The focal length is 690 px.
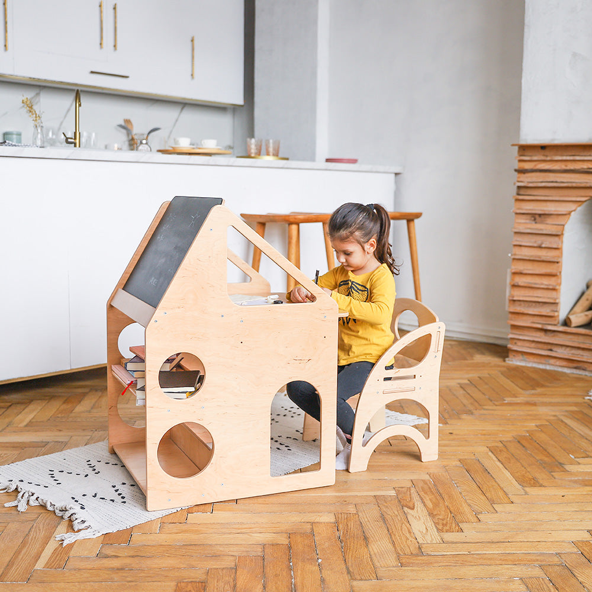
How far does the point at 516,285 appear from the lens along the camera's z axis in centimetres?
354

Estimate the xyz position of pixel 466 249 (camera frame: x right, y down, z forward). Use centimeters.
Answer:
(102, -28, 413)

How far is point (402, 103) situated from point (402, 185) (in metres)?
0.51

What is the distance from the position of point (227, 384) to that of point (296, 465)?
47 centimetres

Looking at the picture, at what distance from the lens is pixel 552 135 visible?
3381 mm

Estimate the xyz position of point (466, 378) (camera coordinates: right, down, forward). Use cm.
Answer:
(81, 39, 324)

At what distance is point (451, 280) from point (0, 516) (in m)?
3.04

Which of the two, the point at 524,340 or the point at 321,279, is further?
the point at 524,340

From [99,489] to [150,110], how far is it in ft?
11.8

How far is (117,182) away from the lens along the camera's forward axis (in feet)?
9.72

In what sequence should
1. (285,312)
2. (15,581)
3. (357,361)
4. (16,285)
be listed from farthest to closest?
(16,285) → (357,361) → (285,312) → (15,581)

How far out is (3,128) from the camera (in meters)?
4.33

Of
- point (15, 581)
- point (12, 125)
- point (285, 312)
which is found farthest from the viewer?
point (12, 125)

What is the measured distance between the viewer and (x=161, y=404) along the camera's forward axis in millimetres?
1762

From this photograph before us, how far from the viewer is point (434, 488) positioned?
6.61ft

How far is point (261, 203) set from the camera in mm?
3508

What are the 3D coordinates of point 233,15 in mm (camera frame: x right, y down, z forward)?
(-447, -2008, 4914)

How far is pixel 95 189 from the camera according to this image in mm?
2898

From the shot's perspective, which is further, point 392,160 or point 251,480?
point 392,160

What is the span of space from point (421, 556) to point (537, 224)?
2.27 metres

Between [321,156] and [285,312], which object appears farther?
[321,156]

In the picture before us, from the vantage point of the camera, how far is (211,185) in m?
3.27

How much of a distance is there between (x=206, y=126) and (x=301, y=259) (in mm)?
2051
